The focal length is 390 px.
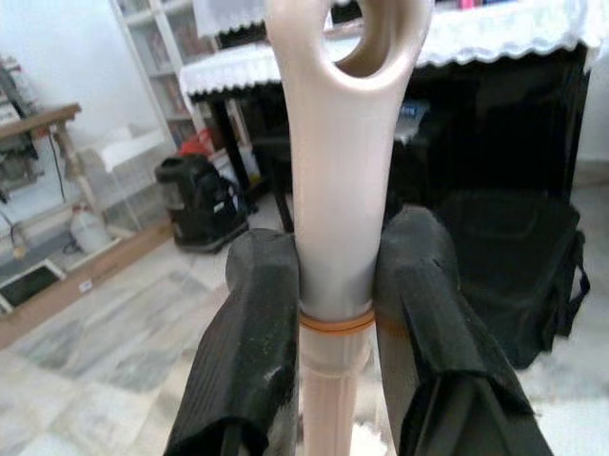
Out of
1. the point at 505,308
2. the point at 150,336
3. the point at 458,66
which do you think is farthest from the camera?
the point at 150,336

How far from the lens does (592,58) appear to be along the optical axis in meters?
0.848

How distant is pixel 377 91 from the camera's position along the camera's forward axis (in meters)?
0.069

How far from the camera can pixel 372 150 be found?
77 mm

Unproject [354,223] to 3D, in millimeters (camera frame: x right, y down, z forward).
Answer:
(10, -1, 82)

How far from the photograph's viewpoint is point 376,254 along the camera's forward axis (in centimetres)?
9.0

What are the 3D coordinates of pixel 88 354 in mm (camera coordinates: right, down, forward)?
(-741, 437, 1323)

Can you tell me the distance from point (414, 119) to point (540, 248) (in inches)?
19.65

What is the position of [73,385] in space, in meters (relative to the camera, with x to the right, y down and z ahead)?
(-0.730, 0.498, 1.218)

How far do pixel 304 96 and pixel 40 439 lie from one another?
137.9cm

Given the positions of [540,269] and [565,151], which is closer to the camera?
[540,269]

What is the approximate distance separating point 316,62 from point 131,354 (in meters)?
1.419

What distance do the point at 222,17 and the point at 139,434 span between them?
1.573m

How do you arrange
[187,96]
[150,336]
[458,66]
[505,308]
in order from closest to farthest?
[505,308] → [458,66] → [150,336] → [187,96]

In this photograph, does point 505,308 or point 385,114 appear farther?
point 505,308

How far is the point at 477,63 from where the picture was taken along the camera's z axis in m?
0.990

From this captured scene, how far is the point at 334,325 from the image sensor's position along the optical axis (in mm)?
93

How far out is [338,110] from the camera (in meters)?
0.068

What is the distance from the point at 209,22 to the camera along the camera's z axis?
1.680 m

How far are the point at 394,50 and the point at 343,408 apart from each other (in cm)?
11.3

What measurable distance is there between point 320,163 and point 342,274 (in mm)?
26

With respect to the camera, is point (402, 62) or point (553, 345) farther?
point (553, 345)

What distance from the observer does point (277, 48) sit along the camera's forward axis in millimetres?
67
